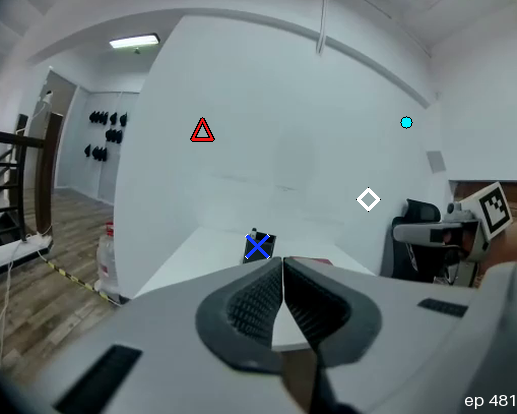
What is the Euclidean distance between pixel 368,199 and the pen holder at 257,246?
32.6 inches
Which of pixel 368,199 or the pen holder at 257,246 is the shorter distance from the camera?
the pen holder at 257,246
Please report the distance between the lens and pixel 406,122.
30.7 inches
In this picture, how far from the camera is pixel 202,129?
28.4 inches
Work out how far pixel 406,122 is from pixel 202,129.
59.2 inches
